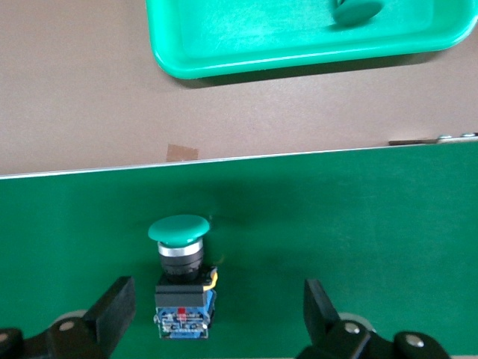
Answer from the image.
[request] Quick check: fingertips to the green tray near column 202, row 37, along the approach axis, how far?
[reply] 113 mm
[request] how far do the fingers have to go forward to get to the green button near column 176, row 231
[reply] 20 mm
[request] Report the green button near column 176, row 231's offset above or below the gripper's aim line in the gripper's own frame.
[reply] 26 mm up
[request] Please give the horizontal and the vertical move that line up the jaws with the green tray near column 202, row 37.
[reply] 23 mm to the left and 175 mm up
